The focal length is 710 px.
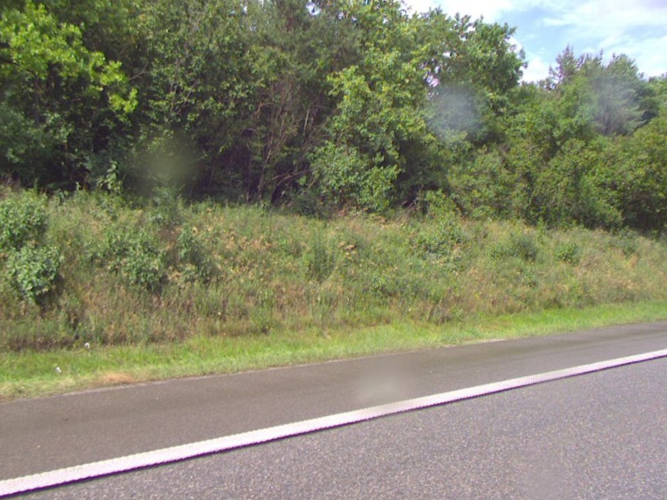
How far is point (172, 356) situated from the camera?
11.9 meters

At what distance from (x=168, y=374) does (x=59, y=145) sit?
35.4ft

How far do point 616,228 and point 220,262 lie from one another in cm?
2937

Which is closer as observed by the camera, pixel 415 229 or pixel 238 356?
pixel 238 356

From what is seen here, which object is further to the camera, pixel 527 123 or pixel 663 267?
pixel 527 123

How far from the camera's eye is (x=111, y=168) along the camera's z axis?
57.3 ft

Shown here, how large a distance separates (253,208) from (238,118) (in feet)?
12.6

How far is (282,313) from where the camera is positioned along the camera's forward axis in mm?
15298

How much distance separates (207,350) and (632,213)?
108 ft

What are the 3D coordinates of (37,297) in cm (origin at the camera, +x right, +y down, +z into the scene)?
(-488, 76, 1127)

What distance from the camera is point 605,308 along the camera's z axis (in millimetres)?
25079

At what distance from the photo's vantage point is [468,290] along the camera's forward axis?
20.7 metres

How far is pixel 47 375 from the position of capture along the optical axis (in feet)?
30.8

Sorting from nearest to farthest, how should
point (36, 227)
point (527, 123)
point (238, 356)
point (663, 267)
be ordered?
point (238, 356) < point (36, 227) < point (663, 267) < point (527, 123)

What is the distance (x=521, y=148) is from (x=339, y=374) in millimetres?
27189

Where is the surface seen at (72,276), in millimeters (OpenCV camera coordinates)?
(-4761, 464, 12531)

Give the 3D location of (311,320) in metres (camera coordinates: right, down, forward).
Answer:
(-0.50, 1.46, 15.47)

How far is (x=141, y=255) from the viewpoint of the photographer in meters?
13.3

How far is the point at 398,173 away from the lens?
1148 inches

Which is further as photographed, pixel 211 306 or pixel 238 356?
pixel 211 306

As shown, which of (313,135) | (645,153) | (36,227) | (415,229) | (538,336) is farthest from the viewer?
(645,153)

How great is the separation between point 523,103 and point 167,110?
33669 mm

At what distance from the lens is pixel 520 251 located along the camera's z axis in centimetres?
2647
